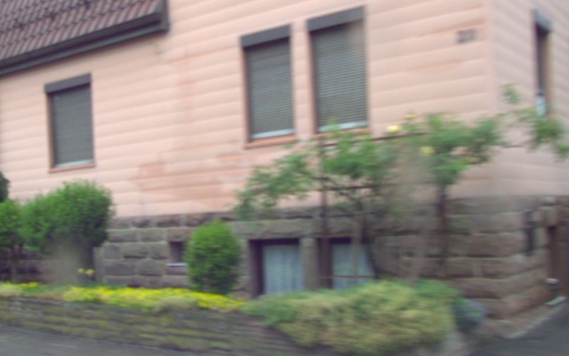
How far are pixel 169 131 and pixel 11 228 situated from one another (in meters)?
2.69

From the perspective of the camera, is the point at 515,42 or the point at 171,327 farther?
the point at 515,42

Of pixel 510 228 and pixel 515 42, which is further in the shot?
pixel 515 42

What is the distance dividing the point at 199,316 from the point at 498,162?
349cm

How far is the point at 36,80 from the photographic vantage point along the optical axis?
12073 millimetres

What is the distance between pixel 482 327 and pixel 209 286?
322cm

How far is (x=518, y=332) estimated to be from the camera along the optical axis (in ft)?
26.9

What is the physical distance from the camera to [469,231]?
8.28m

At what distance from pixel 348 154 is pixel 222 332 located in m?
2.21

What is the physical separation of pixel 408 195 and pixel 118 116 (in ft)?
16.4

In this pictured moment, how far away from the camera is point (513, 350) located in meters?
7.66

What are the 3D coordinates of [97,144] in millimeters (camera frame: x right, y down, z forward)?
(-2940, -528, 11232)

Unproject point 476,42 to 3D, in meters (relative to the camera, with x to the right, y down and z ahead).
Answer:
(1.99, -1.39, 8.50)

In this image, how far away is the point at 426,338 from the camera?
643cm

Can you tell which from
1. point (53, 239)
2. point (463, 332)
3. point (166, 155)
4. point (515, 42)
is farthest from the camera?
point (166, 155)

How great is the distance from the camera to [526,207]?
8.78 m

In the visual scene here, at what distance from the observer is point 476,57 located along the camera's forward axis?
842 centimetres

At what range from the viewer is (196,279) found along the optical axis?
8.88 metres

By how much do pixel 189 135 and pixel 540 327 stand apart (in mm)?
4962

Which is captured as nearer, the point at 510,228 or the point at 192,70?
the point at 510,228

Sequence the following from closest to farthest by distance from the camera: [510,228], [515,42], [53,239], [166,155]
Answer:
[510,228] → [515,42] → [53,239] → [166,155]

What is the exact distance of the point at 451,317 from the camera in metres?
6.51

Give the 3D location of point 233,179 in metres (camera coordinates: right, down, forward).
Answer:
(-0.70, 0.01, 9.96)
